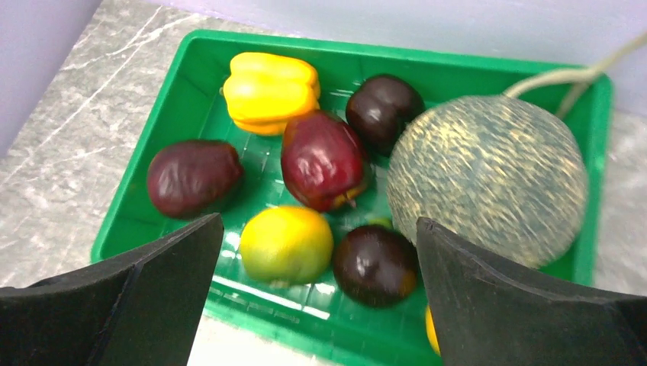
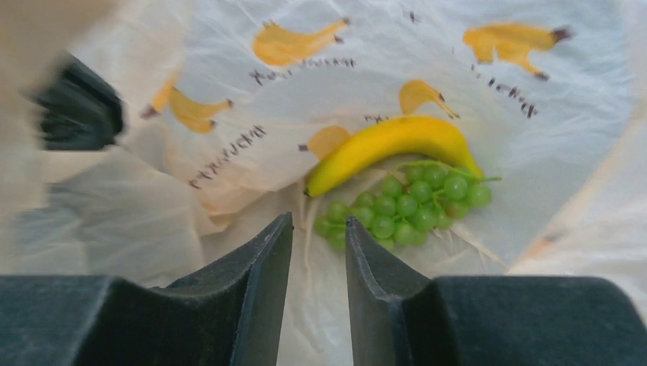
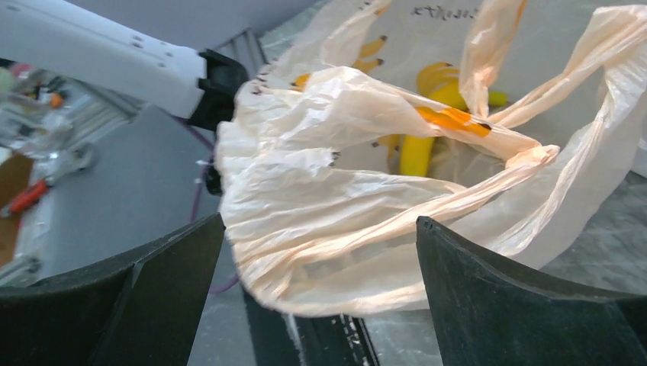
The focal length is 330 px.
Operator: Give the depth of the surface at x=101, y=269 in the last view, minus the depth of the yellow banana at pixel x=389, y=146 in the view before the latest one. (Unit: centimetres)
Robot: -19.9 centimeters
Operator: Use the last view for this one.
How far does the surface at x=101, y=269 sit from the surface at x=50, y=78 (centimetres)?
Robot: ~115.0 centimeters
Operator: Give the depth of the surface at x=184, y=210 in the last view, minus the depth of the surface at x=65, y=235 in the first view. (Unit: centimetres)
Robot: 10.8 centimeters
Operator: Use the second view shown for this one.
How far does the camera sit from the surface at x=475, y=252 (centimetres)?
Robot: ~29.7 centimeters
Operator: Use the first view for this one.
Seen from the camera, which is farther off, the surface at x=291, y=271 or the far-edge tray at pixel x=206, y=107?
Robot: The far-edge tray at pixel x=206, y=107
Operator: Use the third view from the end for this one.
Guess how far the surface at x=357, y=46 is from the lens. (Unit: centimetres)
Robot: ~28.3 centimeters
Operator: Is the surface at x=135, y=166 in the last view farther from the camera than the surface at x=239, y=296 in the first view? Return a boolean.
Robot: True
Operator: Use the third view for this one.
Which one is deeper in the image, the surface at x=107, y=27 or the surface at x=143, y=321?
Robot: The surface at x=107, y=27
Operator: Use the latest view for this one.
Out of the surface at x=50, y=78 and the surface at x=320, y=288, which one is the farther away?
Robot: The surface at x=50, y=78
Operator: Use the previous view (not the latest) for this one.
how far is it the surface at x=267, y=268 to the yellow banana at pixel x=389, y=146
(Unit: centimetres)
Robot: ~21.2 centimeters
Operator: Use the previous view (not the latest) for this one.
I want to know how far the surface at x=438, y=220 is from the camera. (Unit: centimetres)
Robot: ~28.0 centimeters
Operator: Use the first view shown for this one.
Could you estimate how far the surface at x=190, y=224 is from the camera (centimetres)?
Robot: ~12.7 centimeters
